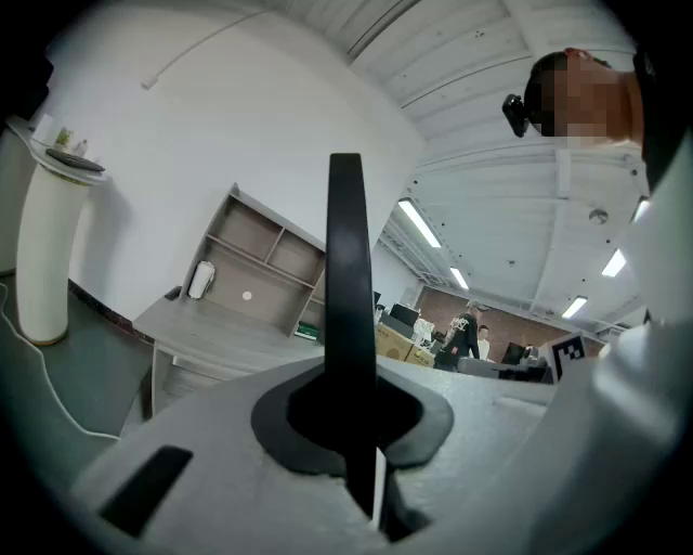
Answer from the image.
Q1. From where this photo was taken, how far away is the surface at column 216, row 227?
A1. 0.675 m

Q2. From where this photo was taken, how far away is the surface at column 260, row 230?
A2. 0.830 m

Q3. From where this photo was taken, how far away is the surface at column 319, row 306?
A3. 1.116 m

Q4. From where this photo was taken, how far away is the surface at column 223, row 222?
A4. 0.720 m

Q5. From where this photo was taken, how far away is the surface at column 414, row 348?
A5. 2.253 m

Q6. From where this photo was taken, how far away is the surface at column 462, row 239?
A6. 2.705 m

